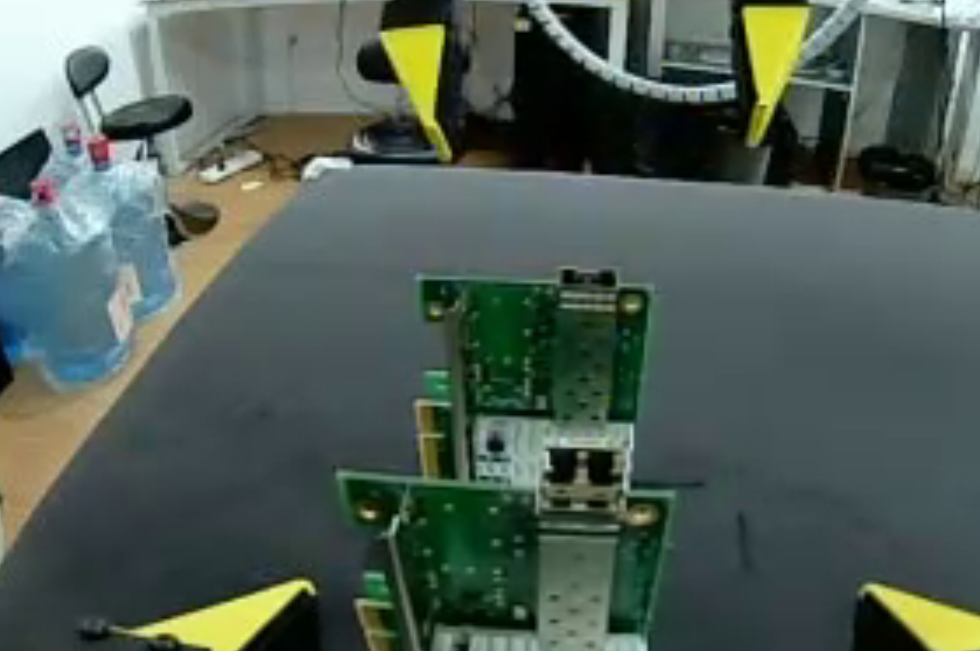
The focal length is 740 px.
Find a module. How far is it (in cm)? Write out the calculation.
Pixel: (505, 607)
Endpoints: (358, 521), (670, 521)
Size in pixels = 670 - 358 = 312 px
Physical size ≈ 6.3 cm
Depth = focal length * physical size / size in pixels = 740 * 6.3 / 312 = 14.9 cm
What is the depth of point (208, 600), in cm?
26.7
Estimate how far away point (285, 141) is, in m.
2.87
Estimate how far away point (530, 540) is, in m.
0.14
